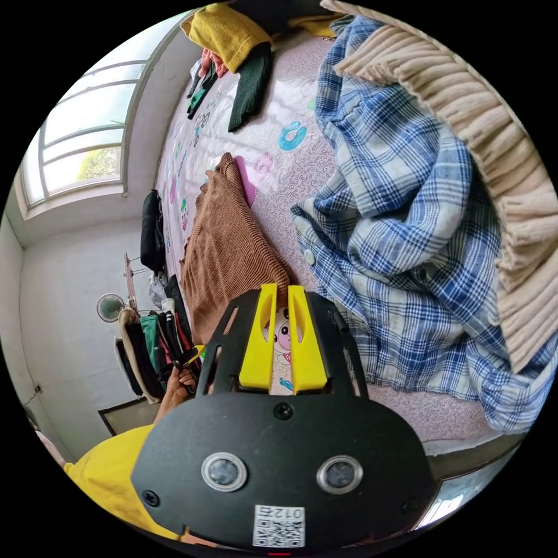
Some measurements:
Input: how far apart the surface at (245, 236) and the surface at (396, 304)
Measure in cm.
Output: Roughly 16.8 cm.
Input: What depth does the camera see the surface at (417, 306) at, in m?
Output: About 0.082 m.
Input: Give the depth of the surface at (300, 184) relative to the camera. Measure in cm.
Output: Roughly 15.1 cm from the viewpoint.
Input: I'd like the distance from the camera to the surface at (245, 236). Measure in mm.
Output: That's 188 mm.
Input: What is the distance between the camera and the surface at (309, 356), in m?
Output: I'd estimate 0.069 m.
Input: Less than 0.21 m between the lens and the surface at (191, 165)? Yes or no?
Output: no
